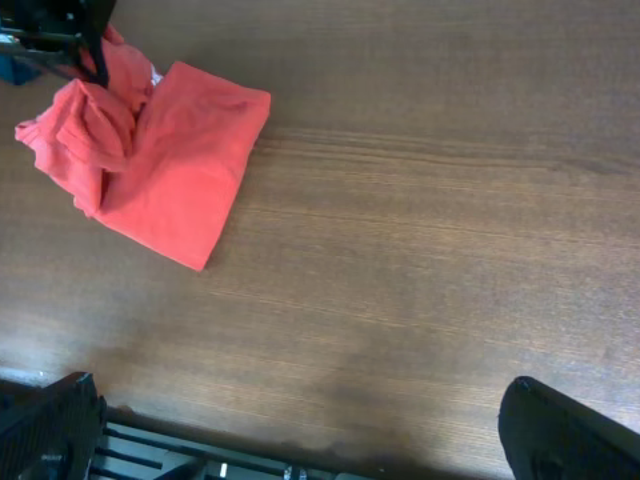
How far away does the T-shirt at pixel (x=176, y=168) sit from the point where this was shot? In inches, please. In camera coordinates, the T-shirt at pixel (x=176, y=168) has a depth of 19 inches.
Tell me: the surface at (x=287, y=291) or the surface at (x=82, y=124), which is nearer the camera? Comparing how far the surface at (x=287, y=291) and the surface at (x=82, y=124) are from the camera, the nearer is the surface at (x=82, y=124).
Could you estimate how far the surface at (x=524, y=111) is from the camera? In inches, please. The camera depth at the surface at (x=524, y=111) is 19 inches.
Please tell me the depth of the surface at (x=570, y=310) as seen from the camera. In inches, please. The distance between the lens and the surface at (x=570, y=310) is 17 inches.
distance camera the surface at (x=167, y=180)
In inches, please. The depth of the surface at (x=167, y=180) is 19 inches.
distance the surface at (x=287, y=252) and the surface at (x=524, y=111)
In inches, please. As the crow flies, the surface at (x=287, y=252) to the surface at (x=524, y=111) is 12 inches.
What's the distance to the surface at (x=635, y=179) from the camera position? In inches, please. The surface at (x=635, y=179) appears at a camera distance of 17 inches.
